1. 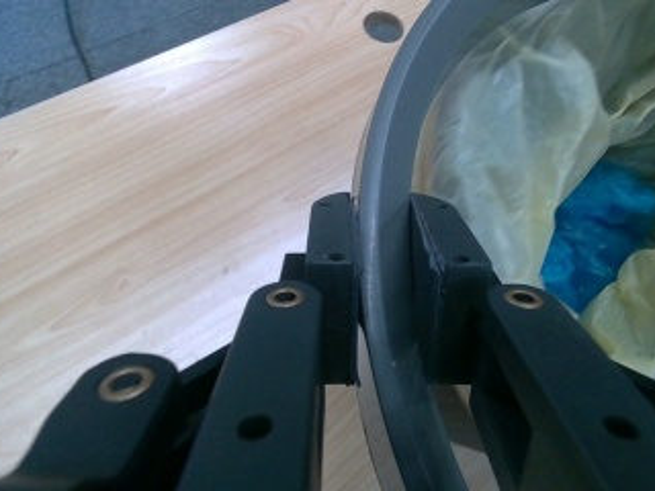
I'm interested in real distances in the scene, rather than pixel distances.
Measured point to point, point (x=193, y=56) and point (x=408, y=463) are 48.6 cm apart.
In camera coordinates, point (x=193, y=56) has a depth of 47.4 cm.
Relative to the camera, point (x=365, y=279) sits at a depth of 9.4 cm.
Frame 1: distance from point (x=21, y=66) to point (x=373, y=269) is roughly 141.4 cm
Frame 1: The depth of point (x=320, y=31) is 50.5 cm.
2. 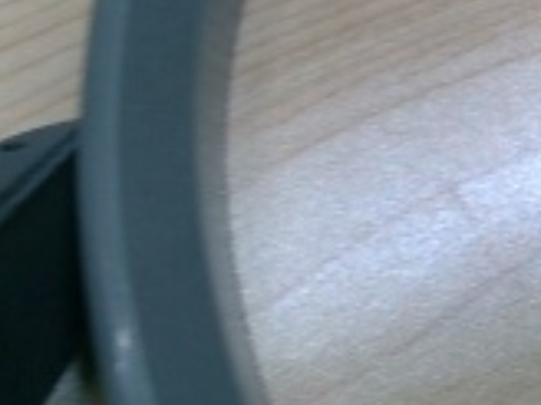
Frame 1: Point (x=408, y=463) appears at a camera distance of 8.0 cm.
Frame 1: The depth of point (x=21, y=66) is 117.4 cm.
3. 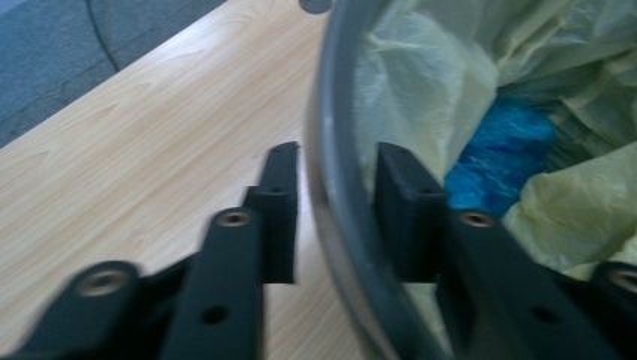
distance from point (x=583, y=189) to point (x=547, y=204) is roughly 2.4 cm
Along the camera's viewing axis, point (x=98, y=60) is 114.6 cm out.
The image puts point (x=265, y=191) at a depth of 8.5 cm.
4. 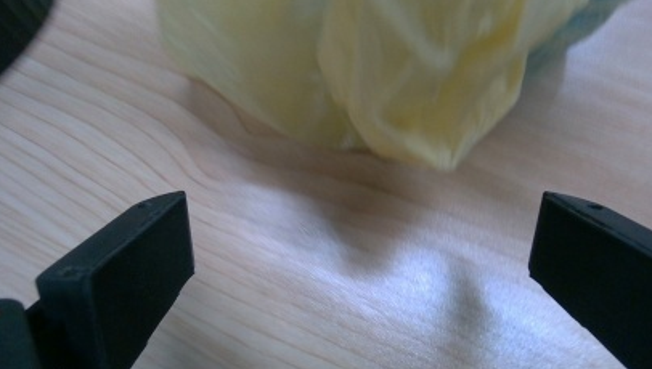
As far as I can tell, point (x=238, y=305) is 12.2 cm from the camera.
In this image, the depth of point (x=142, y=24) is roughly 18.1 cm.
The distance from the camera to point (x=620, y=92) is 15.4 cm.
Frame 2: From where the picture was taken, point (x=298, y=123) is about 10.7 cm away.
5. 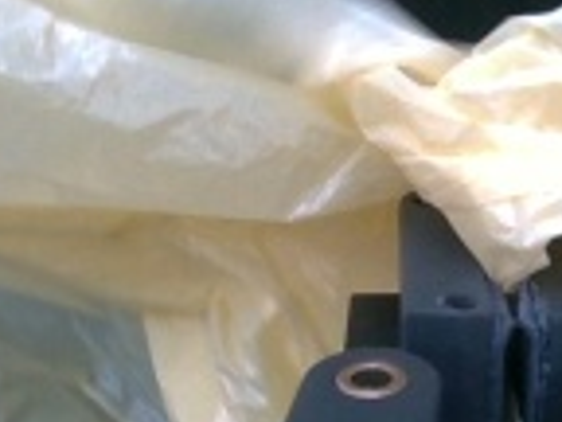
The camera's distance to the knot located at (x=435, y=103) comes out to 10.5 cm.
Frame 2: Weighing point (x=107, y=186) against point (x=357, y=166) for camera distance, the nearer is point (x=107, y=186).
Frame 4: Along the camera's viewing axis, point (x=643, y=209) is 13.2 cm out.
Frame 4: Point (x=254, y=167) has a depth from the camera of 14.4 cm.
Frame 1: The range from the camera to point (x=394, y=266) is 9.6 cm.
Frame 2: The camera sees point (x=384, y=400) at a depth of 9.3 cm.
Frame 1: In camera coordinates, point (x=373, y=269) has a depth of 9.4 cm.
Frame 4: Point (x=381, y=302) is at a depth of 12.1 cm.
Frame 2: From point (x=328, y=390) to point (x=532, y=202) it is 3.9 cm.
